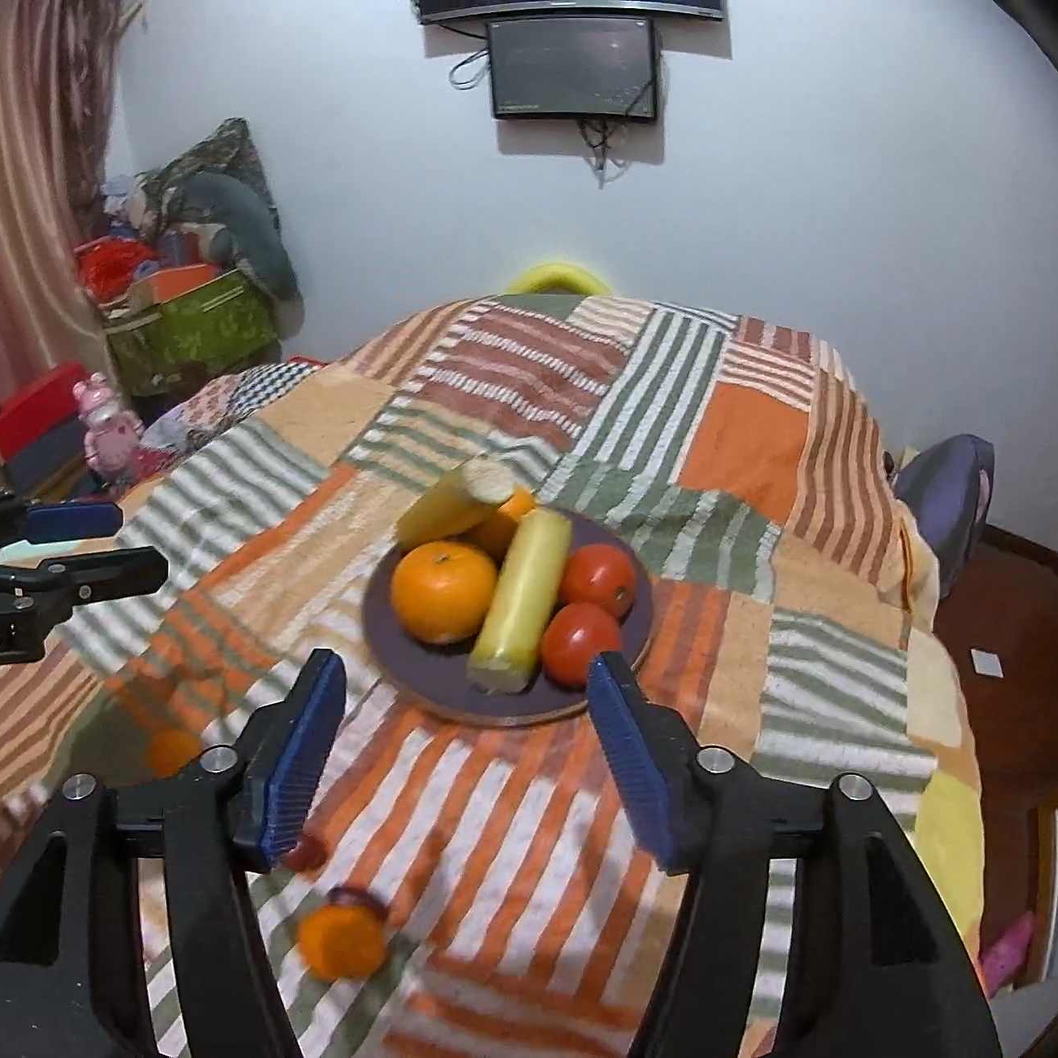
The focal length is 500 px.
Q1. Estimate the actual length of the yellow cob at (523,598). No need to be exact.
A1. Roughly 117 millimeters

Q2. Which of the dark round plate or the loose orange is the shorter distance from the camera?
A2. The loose orange

Q3. Does a 10 millimeters opening suffice to grasp the yellow cob at (523,598) across its width?
A3. No

Q4. How much is the width of the corn cob at (444,501)? No need to be exact.
A4. Roughly 35 millimeters

Q5. Given the corn cob at (444,501) and the pink toy, return the one farther from the camera.
A5. The pink toy

